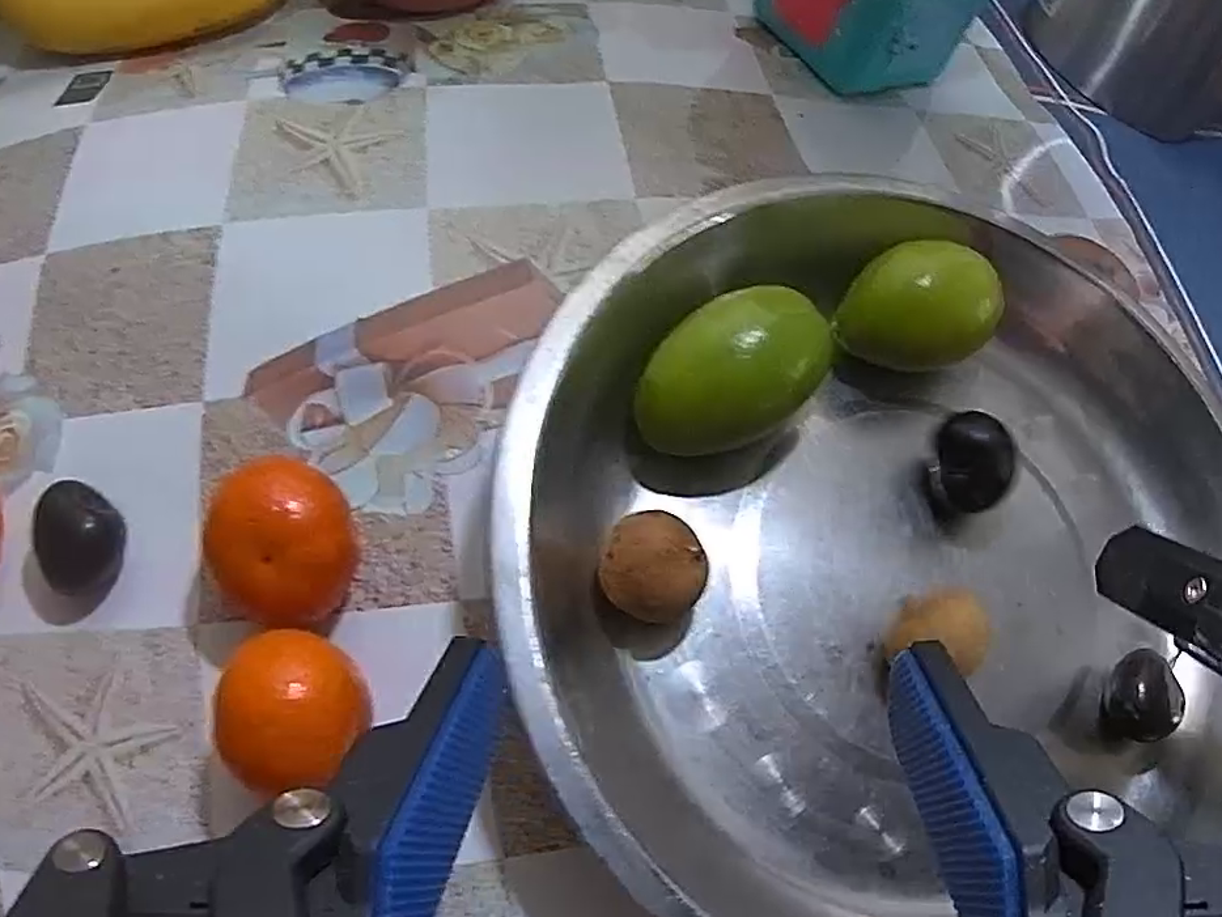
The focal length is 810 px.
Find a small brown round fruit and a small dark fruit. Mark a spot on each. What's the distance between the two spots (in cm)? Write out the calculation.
Small brown round fruit: at (649, 572), depth: about 17.3 cm
Small dark fruit: at (75, 531), depth: about 14.6 cm
Gap in the image plane: about 13.4 cm
Depth gap = 17.3 - 14.6 = 2.7 cm
Distance = sqrt(gap in the image plane^2 + depth gap^2) = sqrt(13.4^2 + 2.7^2) = 13.7 cm
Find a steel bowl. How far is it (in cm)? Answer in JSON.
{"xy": [722, 755], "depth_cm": 17.6}
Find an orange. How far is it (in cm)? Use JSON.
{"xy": [293, 696], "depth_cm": 13.3}
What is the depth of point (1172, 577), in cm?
14.7
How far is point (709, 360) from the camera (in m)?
0.192
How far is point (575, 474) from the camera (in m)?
0.184
